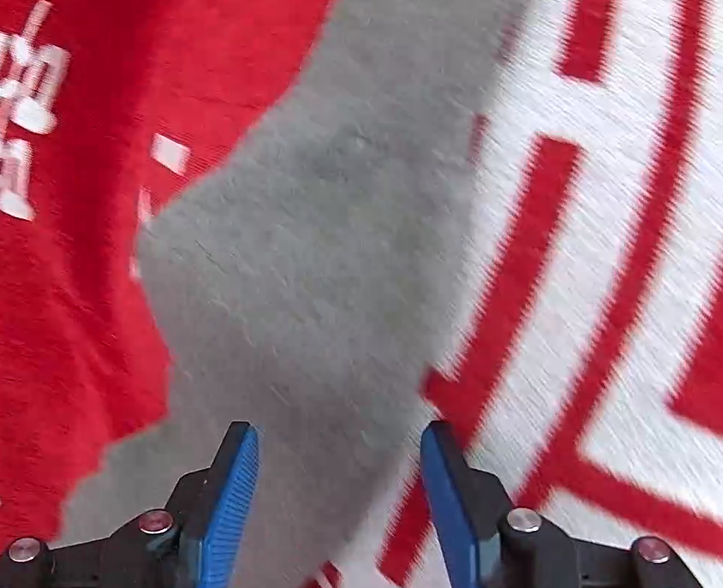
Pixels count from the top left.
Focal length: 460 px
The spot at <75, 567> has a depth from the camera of 6 cm.
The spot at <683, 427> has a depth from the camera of 8 cm.
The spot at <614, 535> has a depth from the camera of 8 cm.
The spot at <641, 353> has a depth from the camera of 8 cm.
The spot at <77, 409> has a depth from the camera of 34 cm.
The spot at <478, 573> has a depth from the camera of 7 cm.
